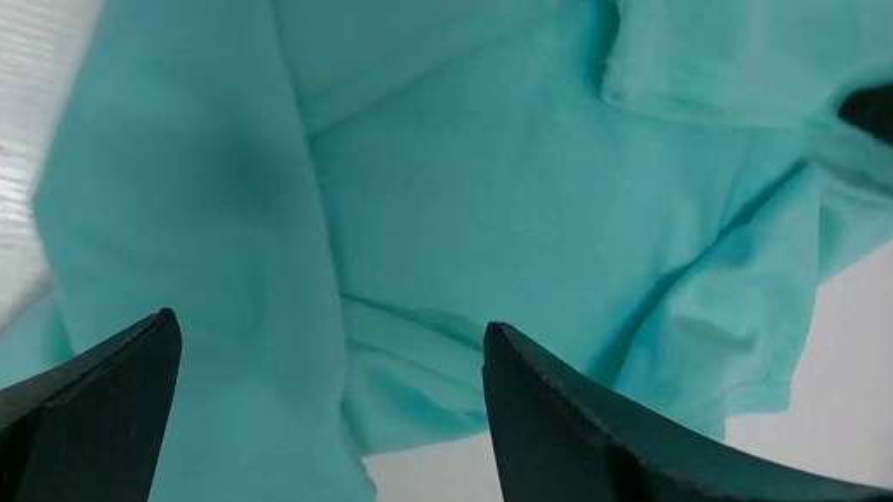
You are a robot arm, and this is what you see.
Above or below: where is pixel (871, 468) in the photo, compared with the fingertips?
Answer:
below
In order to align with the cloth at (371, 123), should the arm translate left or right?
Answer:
right
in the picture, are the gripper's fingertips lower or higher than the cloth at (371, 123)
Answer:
lower
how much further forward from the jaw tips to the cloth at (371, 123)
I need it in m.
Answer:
0.110
